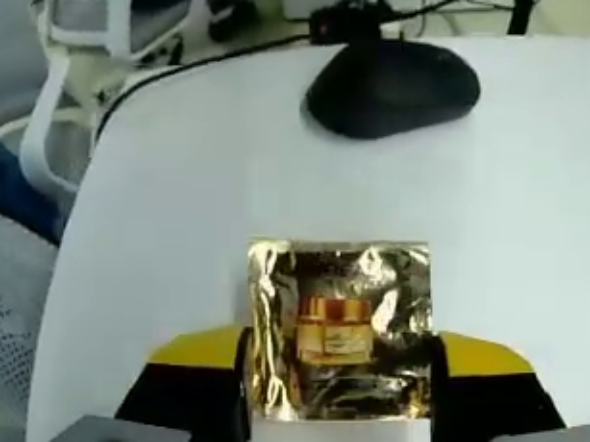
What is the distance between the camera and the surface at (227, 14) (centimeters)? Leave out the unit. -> 157.6
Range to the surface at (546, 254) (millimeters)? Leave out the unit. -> 160
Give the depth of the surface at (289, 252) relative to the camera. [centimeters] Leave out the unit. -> 13.3
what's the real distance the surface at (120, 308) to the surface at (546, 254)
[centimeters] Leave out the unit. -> 19.6
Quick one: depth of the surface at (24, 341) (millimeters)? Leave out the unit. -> 171
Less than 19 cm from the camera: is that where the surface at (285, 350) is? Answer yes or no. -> Yes.
